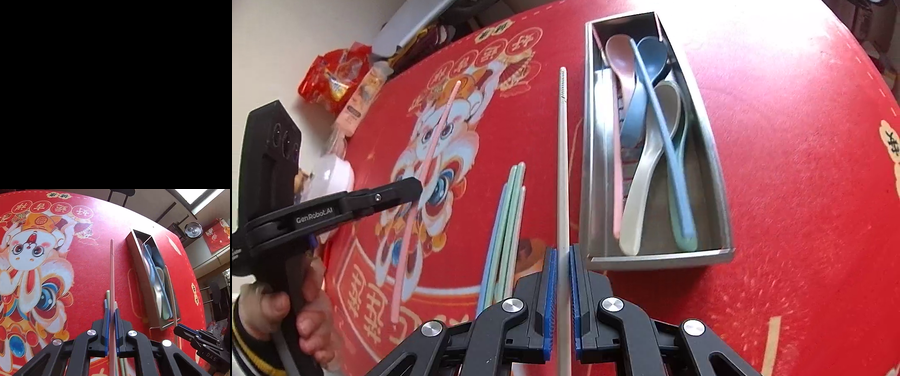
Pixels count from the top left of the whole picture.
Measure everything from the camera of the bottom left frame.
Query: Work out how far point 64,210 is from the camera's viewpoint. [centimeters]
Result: It's roughly 26.3 centimeters from the lens.
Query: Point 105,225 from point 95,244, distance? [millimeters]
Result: About 95 millimeters.
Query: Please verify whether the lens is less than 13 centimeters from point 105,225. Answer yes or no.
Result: No.
